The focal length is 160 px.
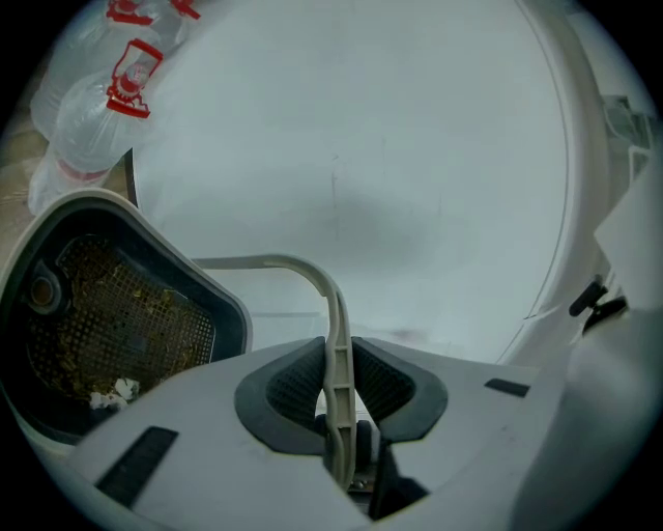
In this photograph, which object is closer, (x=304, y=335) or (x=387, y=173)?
(x=387, y=173)

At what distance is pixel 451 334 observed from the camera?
1.654 feet

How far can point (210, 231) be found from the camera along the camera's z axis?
38.5 cm

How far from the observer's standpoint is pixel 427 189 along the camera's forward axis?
0.338 meters

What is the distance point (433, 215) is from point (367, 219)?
0.592ft

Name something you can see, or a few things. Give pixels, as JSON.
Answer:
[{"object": "handle", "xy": [337, 343]}, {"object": "container", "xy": [105, 323]}]

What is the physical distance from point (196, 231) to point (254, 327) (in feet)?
1.164

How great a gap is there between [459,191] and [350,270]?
0.372m

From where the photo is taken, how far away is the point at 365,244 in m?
0.393

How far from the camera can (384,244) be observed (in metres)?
0.392

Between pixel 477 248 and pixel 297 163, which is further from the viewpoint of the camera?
pixel 477 248

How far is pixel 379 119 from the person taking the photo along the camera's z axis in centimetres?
28.0

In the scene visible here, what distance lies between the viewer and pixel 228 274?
43.1 centimetres

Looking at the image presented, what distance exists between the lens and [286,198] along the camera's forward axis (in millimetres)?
357

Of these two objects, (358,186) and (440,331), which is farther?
(440,331)

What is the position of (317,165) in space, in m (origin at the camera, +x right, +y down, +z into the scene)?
(-0.038, -0.227, 0.328)

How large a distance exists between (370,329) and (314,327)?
0.185 m

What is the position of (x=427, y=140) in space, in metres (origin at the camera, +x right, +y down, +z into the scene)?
(0.228, -0.301, 0.291)
